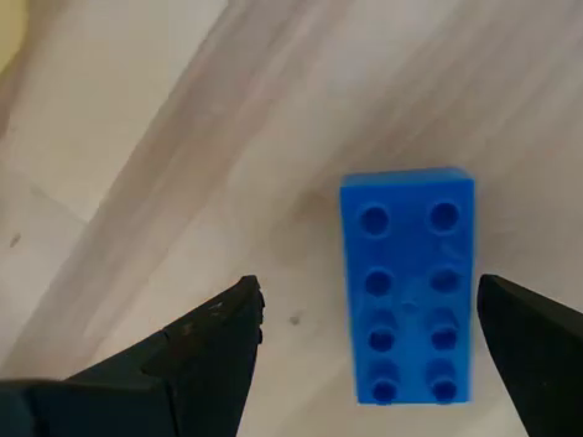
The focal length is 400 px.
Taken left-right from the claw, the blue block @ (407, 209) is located 8 mm right.
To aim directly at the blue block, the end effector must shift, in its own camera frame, up.
